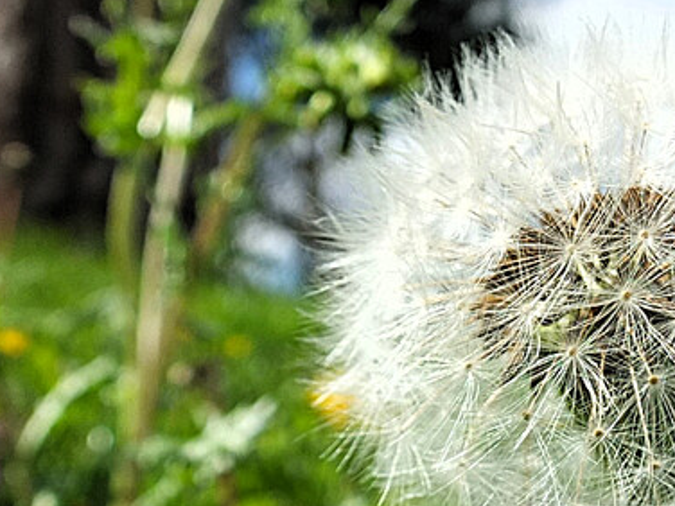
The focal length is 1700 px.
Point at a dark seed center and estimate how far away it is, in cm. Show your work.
Position in the image: (611, 318)
Opposite edges: (600, 192), (648, 497)
Apparent size = sqrt((648 - 600)^2 + (497 - 192)^2) = 309 px
Real size: about 2.3 cm
Distance from the camera = focal length * real size / apparent size = 1700 * 2.3 / 309 = 12.7 cm
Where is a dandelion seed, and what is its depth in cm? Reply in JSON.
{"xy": [614, 300], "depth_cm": 12.6}
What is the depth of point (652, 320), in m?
0.13
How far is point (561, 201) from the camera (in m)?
0.13
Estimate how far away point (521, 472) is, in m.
0.13
